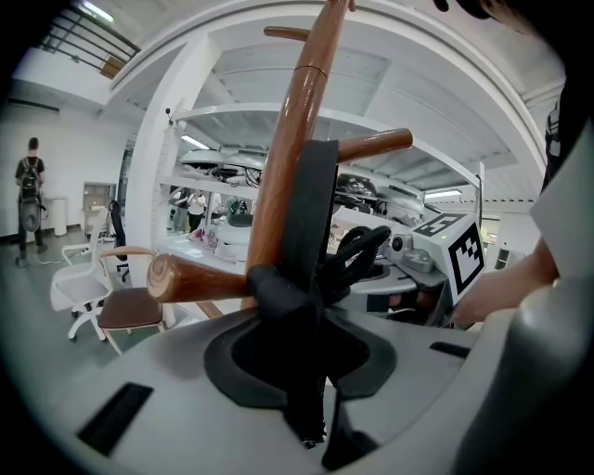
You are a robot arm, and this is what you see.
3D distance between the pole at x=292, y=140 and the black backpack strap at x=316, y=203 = 5.4cm
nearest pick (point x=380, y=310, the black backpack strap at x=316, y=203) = the black backpack strap at x=316, y=203
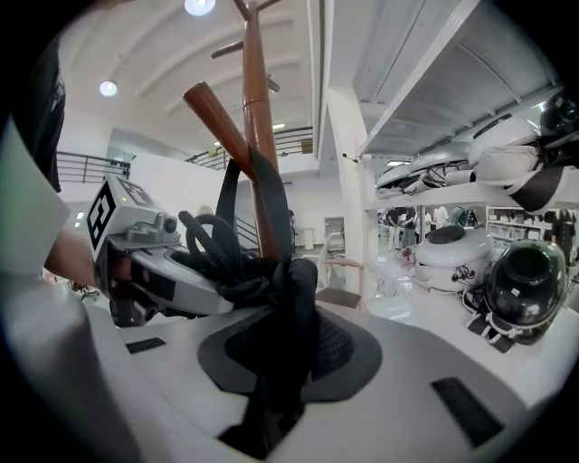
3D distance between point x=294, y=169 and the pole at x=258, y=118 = 406.4cm
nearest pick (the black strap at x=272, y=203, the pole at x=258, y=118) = the black strap
